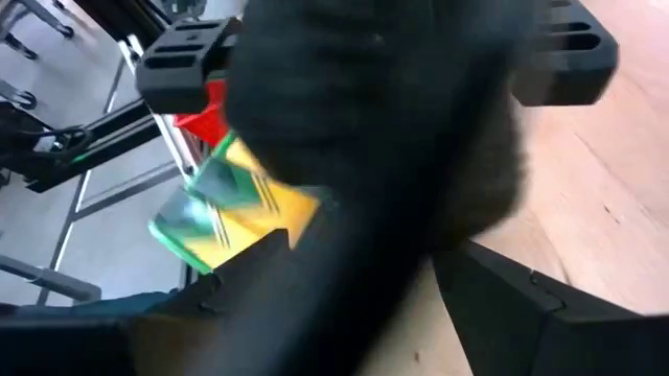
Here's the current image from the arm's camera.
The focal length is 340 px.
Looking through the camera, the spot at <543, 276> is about 7.2 cm away.
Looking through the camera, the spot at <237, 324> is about 6.4 cm away.
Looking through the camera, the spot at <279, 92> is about 7.6 cm away.
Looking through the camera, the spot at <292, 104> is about 7.5 cm away.
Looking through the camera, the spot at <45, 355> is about 3.4 cm away.
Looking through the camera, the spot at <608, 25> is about 24.9 cm away.
